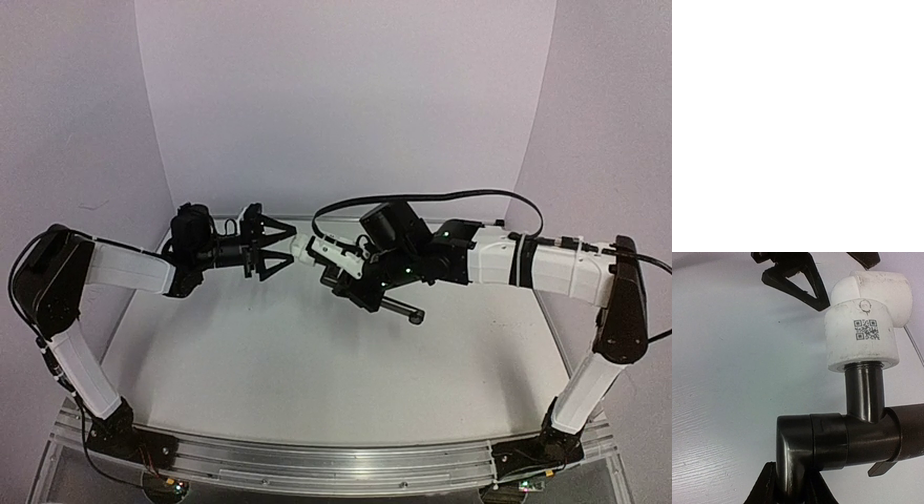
The camera sees the point at (x=703, y=441) at a depth of 24.4 centimeters.
The camera sees the white plastic fitting near (x=863, y=331) at a depth of 8.1 centimeters.
The camera sees the point at (x=690, y=484) at a depth of 21.5 centimeters.
